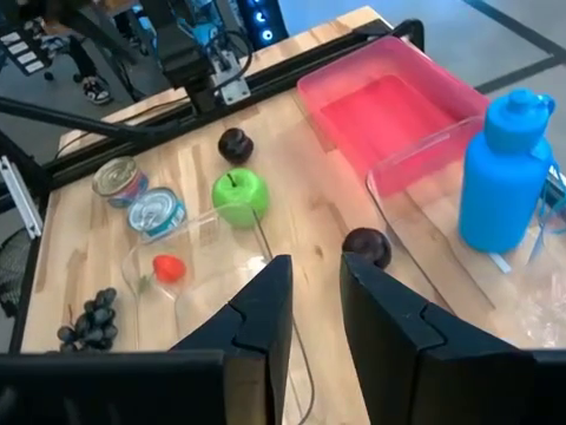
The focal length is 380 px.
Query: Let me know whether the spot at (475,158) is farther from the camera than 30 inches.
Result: nope
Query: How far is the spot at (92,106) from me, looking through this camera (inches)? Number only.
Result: 104.9
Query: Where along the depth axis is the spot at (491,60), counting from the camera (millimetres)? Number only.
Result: 1930
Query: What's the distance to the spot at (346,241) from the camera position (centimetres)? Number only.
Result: 45.3
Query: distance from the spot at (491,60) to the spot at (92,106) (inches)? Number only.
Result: 98.4
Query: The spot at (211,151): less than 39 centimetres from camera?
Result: nope
